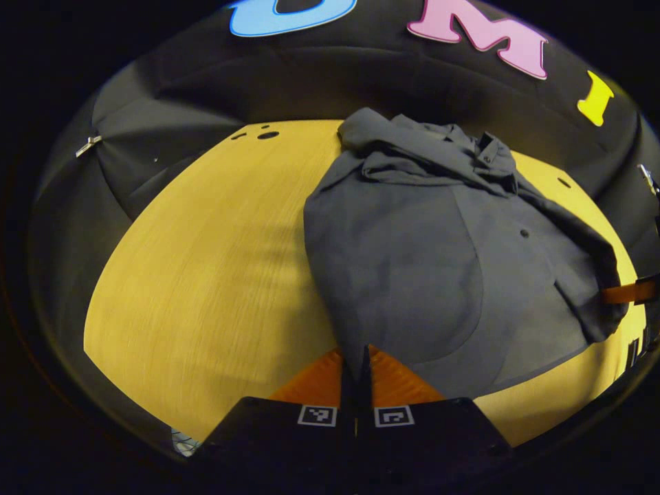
Check which of the yellow wooden table seen at (x=207, y=260) and the spot at (x=223, y=315) is farther from the camera.
yellow wooden table seen at (x=207, y=260)
Find the depth of the dark grey button shirt seen at (x=427, y=254). Use cm. Digits only.
20.3
Which is the closer of the two, the spot at (x=398, y=239) or the spot at (x=419, y=315)?
spot at (x=419, y=315)
Tell me the distance between the camera and the spot at (x=494, y=315). Use cm. Digits only.
14.9
What is the distance between the camera and the spot at (x=208, y=213)? Use cm. Digits only.
29.1
Where along the depth axis is the spot at (x=313, y=378), counting from the camera? Use cm. Digits only.
9.9
The spot at (x=372, y=187) — depth? Use cm. Digits only.
28.3
